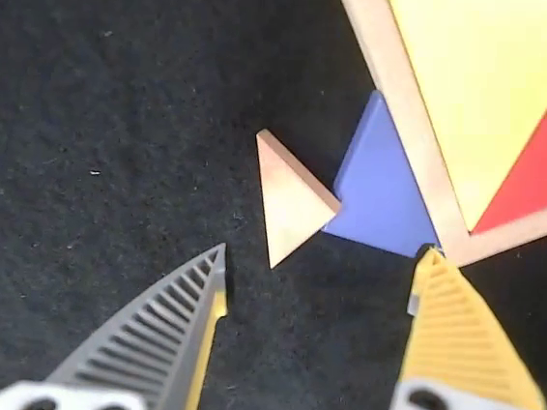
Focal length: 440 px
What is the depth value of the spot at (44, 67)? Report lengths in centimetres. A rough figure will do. 13
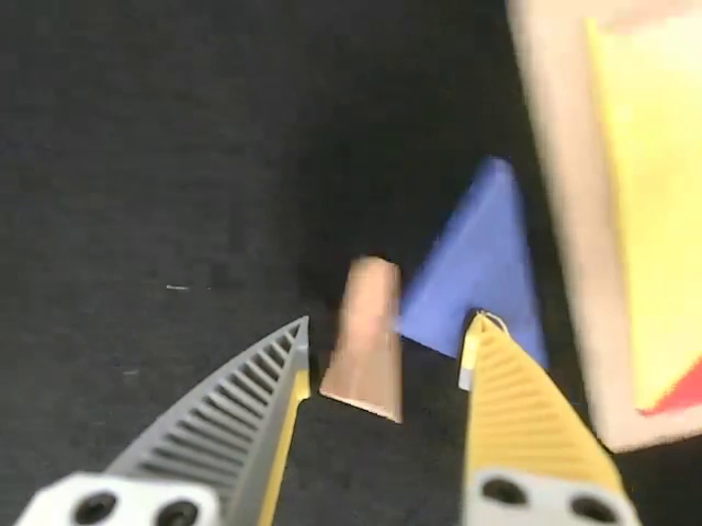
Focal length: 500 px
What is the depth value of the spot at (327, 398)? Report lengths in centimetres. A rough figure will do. 14
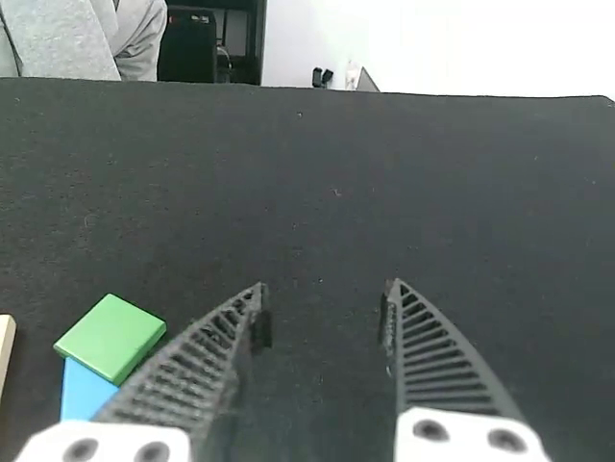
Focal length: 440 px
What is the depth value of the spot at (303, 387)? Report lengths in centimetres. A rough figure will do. 19
